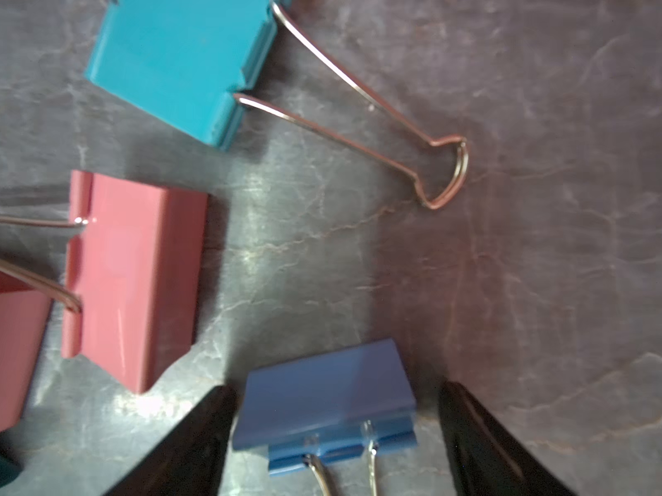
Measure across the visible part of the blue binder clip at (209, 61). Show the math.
Physical span ≈ 8.5 cm
Opposite edges: (101, 30), (405, 117)
Span in the image = √((405 - 101)² + (117 - 30)²) = 316 px
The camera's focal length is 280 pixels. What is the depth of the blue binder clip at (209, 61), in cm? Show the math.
Distance = focal length × physical span / span in the image = 280 × 8.5 / 316 = 7.5 cm
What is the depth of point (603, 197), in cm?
9.0
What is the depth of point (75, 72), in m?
0.09
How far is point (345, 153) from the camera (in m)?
0.09
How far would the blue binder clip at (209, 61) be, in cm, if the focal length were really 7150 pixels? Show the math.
Distance = focal length × physical span / span in the image = 7150 × 8.5 / 316 = 192.3 cm
